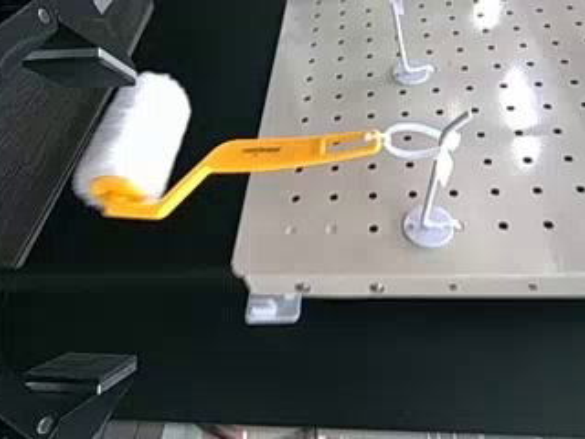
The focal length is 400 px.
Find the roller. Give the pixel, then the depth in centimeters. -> 231,163, 21.6 centimeters
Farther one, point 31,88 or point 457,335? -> Point 31,88
